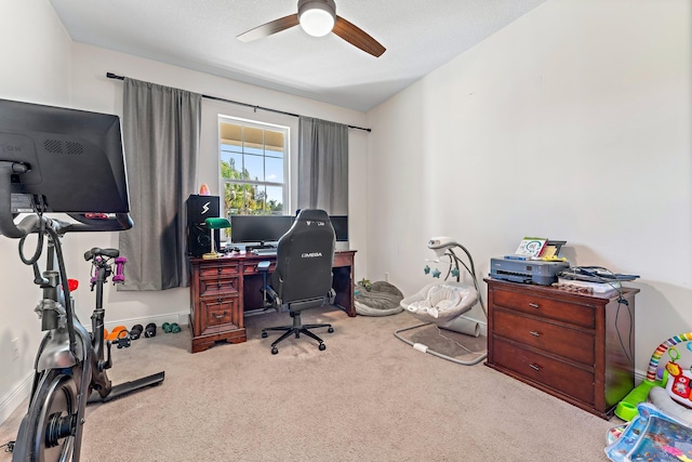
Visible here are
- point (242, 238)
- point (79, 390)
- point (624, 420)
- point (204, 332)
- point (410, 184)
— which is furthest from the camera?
point (410, 184)

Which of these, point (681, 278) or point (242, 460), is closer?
point (242, 460)

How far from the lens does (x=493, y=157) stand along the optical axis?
105 inches

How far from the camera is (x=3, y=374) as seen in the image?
1.55 m

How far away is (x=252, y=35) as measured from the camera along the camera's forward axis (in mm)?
2088

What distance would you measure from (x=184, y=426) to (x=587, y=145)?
318 cm

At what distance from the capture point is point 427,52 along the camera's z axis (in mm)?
2881

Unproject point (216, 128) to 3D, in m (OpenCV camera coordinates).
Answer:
(-1.52, -1.21, 3.29)

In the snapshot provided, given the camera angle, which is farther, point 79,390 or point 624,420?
point 624,420

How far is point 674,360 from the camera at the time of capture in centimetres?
167

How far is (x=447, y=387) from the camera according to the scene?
1854 millimetres

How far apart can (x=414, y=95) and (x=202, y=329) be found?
352 centimetres

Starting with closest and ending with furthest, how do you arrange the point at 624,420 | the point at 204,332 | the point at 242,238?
the point at 624,420 < the point at 204,332 < the point at 242,238

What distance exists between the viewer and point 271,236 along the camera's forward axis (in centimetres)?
322

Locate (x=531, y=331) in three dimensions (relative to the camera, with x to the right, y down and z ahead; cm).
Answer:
(125, 68, 188)

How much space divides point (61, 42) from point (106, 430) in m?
3.08

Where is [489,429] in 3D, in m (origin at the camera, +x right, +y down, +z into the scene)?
(0.76, 1.05, 1.48)

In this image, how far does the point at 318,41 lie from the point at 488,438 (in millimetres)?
3290

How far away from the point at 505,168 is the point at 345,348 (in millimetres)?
2189

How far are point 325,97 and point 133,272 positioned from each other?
315 cm

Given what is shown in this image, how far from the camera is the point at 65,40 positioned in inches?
98.4

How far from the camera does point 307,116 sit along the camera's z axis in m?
3.88
